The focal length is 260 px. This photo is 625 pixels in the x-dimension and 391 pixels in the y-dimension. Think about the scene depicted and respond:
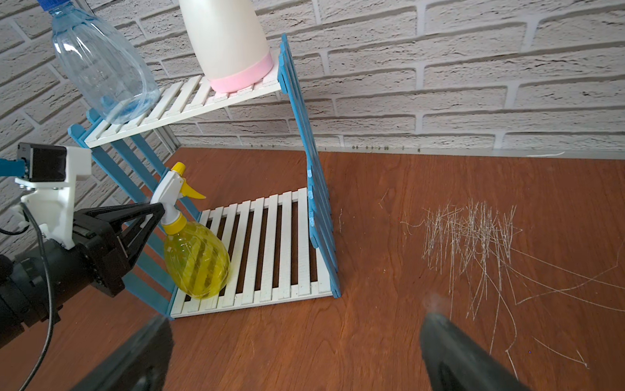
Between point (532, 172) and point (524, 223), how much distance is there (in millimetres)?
110

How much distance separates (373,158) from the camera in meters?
0.594

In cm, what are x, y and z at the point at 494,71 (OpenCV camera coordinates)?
(30.1, -19.3, 44.4)

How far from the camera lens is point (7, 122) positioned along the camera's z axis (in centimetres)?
53.0

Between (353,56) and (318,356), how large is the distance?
1.566 feet

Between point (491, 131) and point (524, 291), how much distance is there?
28.1 cm

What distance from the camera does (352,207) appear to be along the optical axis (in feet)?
1.708

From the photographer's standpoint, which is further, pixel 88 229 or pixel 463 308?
pixel 463 308

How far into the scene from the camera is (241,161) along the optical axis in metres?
0.722

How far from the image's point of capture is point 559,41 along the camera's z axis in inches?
15.47

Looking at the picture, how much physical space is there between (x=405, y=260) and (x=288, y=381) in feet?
0.760

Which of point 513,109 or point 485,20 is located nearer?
point 485,20

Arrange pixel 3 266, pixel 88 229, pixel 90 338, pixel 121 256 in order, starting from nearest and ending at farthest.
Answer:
pixel 3 266 < pixel 88 229 < pixel 121 256 < pixel 90 338

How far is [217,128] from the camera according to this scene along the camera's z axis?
76.9 cm

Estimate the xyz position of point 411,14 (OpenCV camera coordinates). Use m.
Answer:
(0.160, -0.275, 0.423)

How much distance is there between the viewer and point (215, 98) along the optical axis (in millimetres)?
313

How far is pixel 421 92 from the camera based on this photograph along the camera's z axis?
0.506 metres

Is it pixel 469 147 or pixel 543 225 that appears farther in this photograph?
pixel 469 147

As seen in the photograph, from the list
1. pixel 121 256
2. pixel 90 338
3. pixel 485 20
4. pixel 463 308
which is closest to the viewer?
pixel 121 256

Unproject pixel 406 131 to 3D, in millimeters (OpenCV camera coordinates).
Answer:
(201, -131, 574)

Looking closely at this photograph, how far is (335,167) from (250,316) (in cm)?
33.7

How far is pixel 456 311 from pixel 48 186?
47.9cm

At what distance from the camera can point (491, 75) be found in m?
0.450
